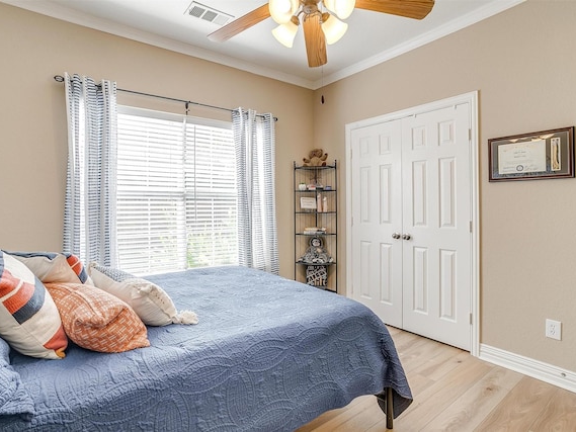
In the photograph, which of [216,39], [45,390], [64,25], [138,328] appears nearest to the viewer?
[45,390]

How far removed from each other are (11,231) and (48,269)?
52.0 inches

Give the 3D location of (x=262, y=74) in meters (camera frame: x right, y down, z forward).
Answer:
(-0.29, -1.60, 3.70)

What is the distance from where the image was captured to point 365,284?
368cm

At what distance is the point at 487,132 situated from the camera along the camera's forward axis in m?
2.69

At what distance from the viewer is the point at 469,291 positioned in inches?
111

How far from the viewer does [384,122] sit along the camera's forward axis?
3425 mm

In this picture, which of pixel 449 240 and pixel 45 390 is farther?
pixel 449 240

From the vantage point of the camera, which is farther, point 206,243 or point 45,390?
point 206,243

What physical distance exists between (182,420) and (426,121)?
3.00m

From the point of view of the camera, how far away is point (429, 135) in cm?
305

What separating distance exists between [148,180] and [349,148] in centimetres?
219

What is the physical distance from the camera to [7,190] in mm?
2327

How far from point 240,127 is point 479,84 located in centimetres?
217

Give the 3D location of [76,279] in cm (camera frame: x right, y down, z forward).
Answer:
(-99, 30, 150)

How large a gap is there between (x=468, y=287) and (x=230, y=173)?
2.48 meters

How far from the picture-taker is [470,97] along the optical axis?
2775 millimetres

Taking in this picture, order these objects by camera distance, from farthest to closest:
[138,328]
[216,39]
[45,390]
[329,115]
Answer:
1. [329,115]
2. [216,39]
3. [138,328]
4. [45,390]

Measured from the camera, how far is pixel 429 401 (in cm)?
214

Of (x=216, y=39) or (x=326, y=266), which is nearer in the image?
(x=216, y=39)

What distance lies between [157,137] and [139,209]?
0.70 m

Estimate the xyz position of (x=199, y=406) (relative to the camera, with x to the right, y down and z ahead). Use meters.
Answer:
(-0.32, 0.70, 1.19)

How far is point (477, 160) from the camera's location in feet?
9.01
